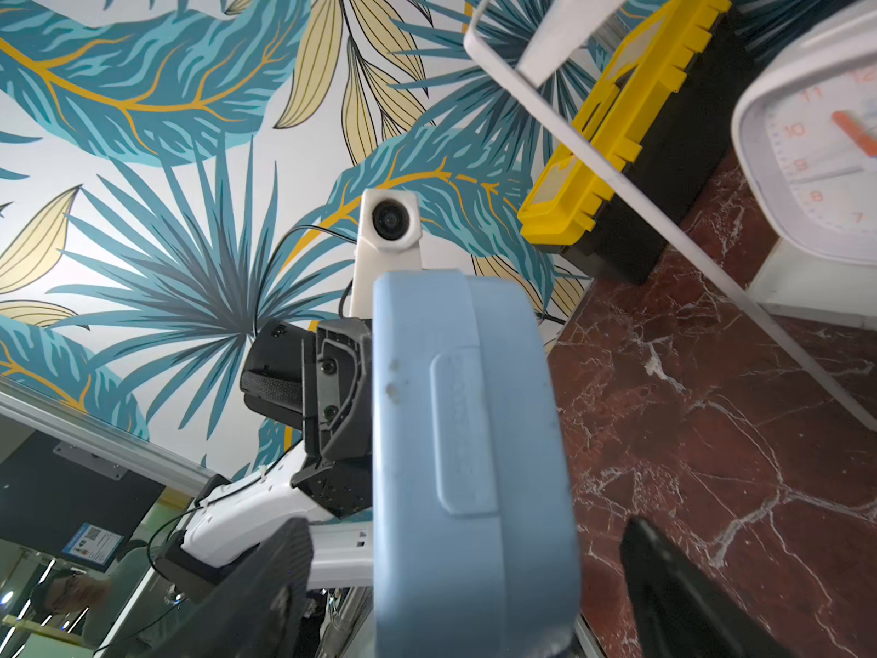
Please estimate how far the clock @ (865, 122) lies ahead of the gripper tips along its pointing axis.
The clock @ (865, 122) is 0.089 meters ahead.

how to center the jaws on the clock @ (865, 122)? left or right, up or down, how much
Just 0.145 meters right and 0.089 meters up.

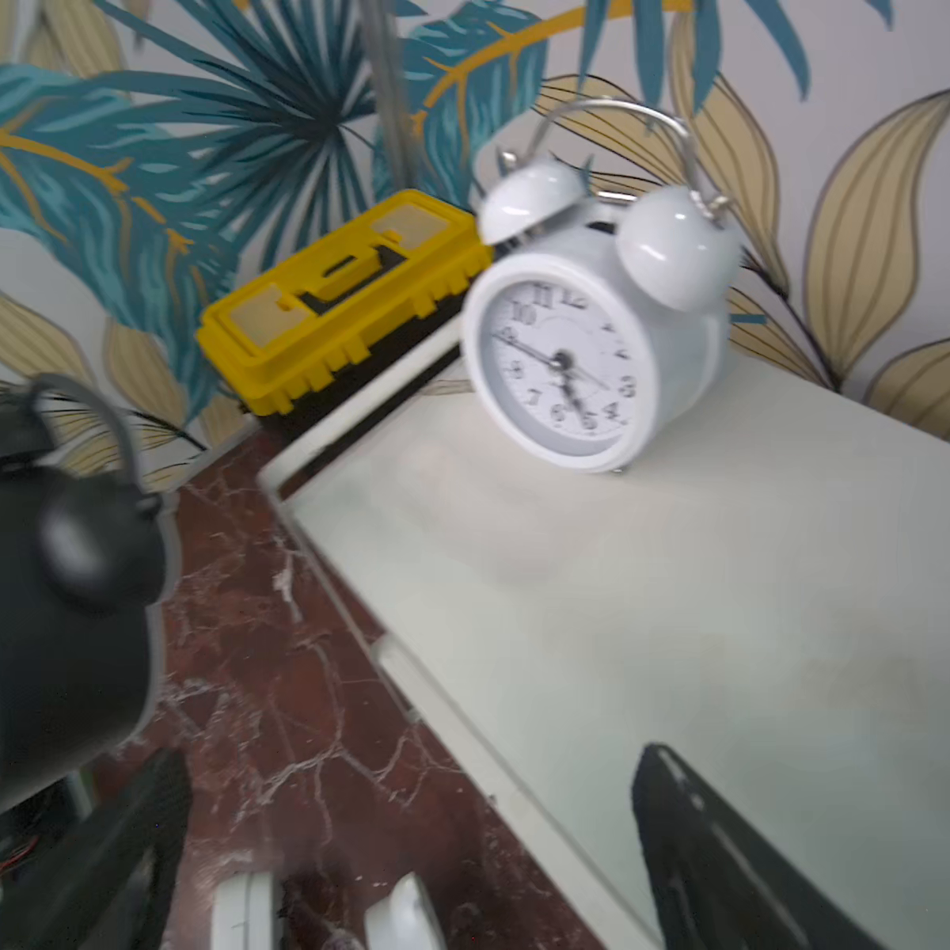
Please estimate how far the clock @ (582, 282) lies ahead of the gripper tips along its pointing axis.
The clock @ (582, 282) is 0.105 meters ahead.

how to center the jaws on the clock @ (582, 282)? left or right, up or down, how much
Just 0.051 meters right and 0.063 meters up.

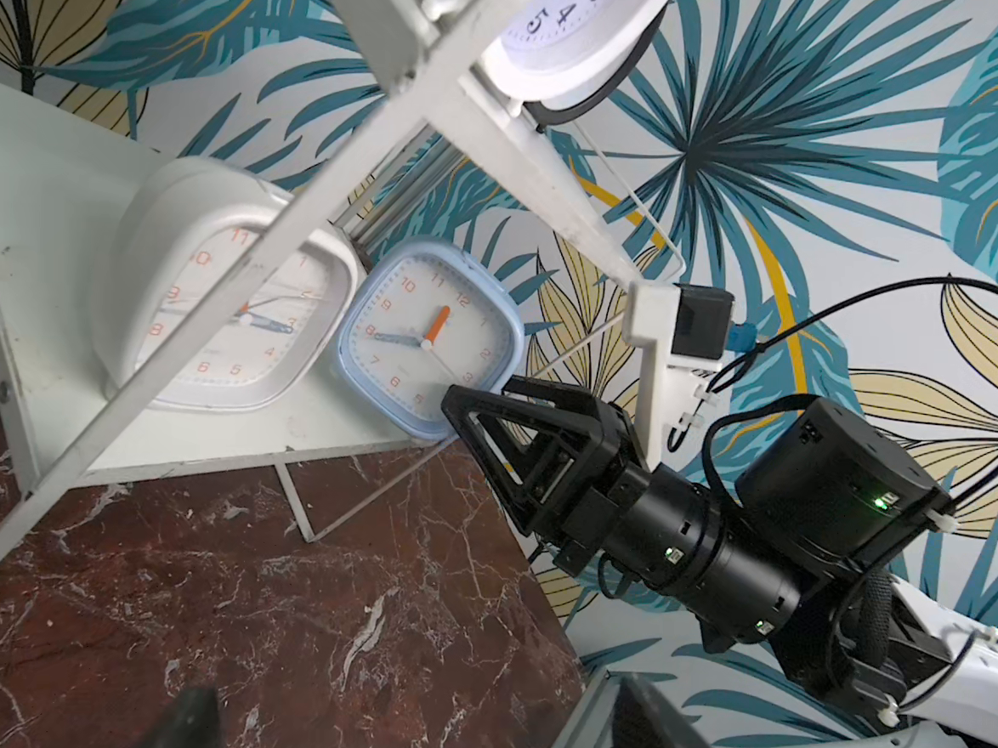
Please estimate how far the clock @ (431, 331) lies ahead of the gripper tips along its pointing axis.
The clock @ (431, 331) is 0.246 meters ahead.

